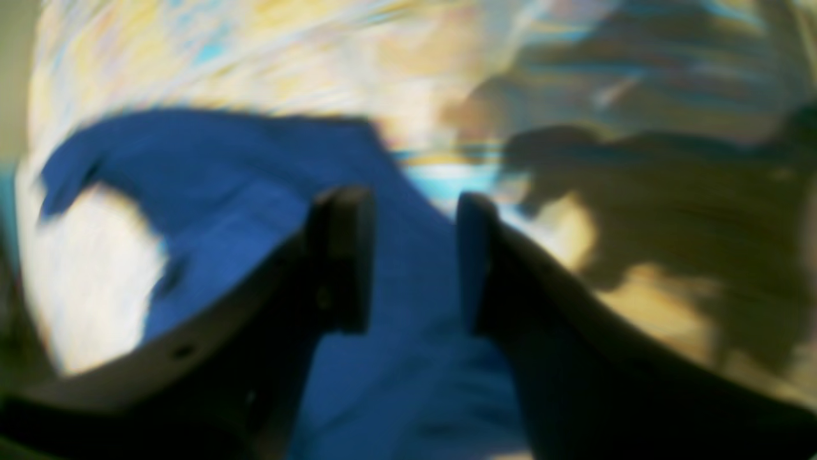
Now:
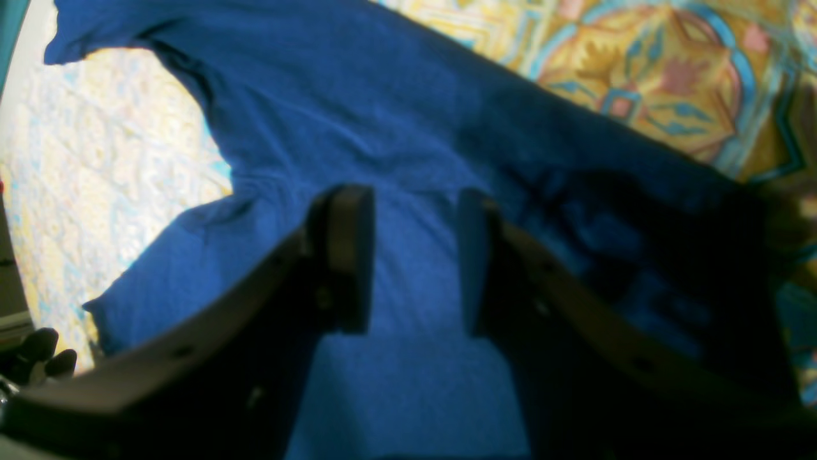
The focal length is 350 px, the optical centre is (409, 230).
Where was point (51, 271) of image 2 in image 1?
hidden
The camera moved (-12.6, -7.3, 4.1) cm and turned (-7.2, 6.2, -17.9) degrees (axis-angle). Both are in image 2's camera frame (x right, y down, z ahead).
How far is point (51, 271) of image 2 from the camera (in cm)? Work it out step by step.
Same point in image 1: hidden, so can't triangulate
Depth by eye ≈ 63.3 cm
